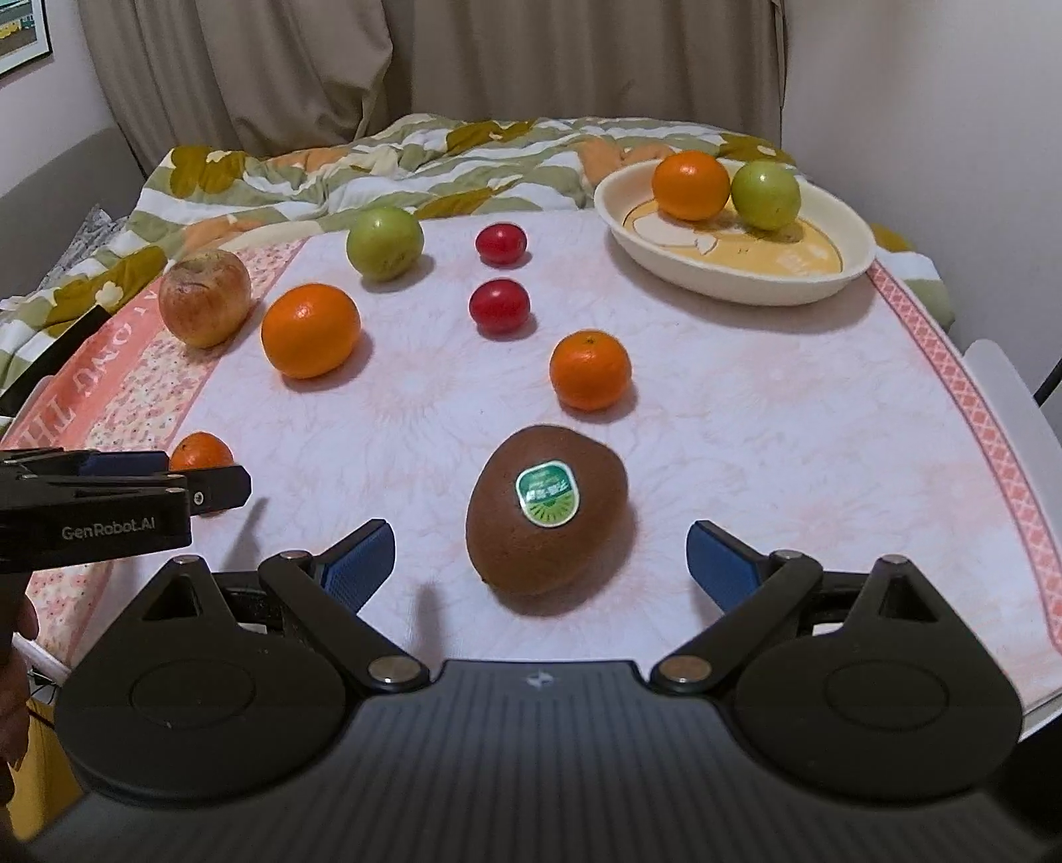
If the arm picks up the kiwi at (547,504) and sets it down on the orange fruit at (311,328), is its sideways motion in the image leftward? yes
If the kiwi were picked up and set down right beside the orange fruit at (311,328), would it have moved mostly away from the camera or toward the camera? away from the camera
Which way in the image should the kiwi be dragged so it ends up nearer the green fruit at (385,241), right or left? left
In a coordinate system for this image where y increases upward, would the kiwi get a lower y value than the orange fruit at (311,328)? yes
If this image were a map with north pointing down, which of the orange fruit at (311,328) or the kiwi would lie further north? the kiwi
